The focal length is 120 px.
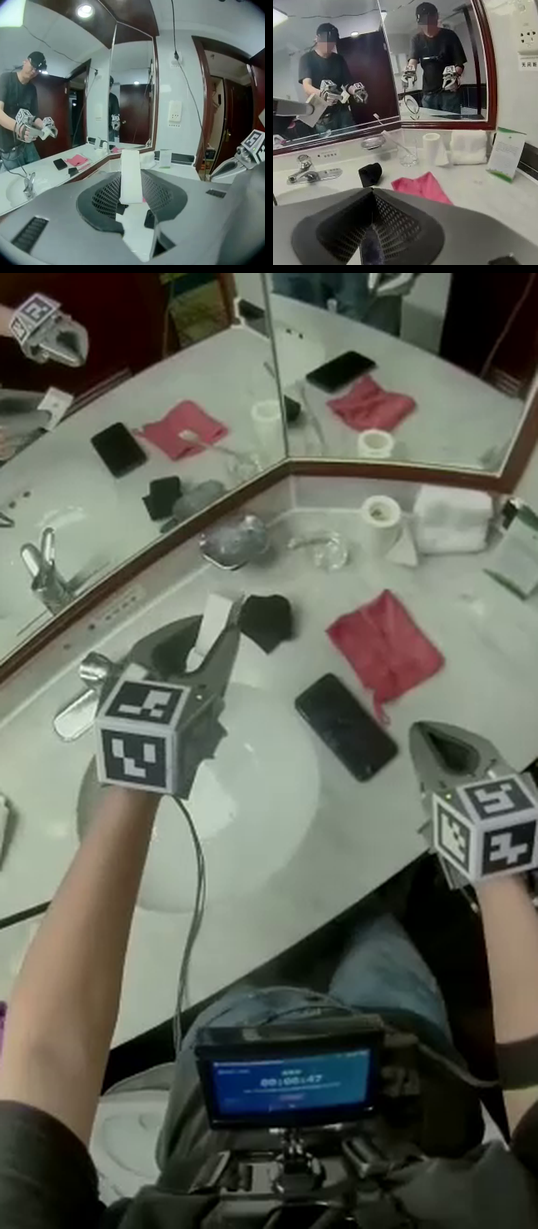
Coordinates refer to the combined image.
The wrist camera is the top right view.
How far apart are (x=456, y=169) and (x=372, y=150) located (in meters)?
0.361

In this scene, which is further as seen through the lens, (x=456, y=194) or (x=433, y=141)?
(x=433, y=141)

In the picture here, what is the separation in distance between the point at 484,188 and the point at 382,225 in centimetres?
37.1

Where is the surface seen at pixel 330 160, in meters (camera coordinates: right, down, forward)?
(-0.351, 0.143, 0.523)

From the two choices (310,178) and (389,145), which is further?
(389,145)

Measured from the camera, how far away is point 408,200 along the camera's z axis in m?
0.091

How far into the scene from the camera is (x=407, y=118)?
22.35 inches

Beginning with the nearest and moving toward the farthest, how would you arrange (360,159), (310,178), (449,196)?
(449,196)
(310,178)
(360,159)

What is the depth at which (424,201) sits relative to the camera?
0.091m

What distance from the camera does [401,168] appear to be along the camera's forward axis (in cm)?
48.0

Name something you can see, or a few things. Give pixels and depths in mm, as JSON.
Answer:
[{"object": "soap dish", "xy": [374, 143], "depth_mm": 505}]

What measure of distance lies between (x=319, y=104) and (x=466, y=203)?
1.434 feet

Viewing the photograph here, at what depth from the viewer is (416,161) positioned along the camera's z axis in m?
0.499

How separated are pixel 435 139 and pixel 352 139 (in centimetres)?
34.6

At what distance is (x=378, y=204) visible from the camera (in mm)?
93

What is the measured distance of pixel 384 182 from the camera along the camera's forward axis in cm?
41.4

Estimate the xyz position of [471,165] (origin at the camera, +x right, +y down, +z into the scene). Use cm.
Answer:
(24.2, 11.8, 45.1)

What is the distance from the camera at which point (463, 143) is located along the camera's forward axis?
1.519 feet
